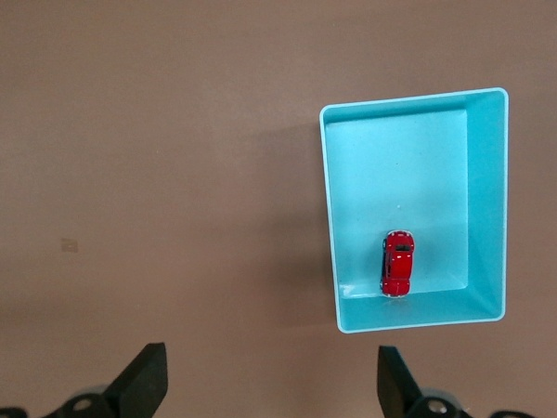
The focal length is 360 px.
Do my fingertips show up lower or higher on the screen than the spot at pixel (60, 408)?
In the picture, the fingertips appear higher than the spot at pixel (60, 408).

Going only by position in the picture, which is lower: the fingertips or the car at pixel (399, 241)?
In the picture, the fingertips appear lower than the car at pixel (399, 241).

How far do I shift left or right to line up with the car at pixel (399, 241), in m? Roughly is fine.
Something like 0.17 m to the right.

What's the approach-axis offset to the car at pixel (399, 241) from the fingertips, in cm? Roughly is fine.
41 cm ahead.

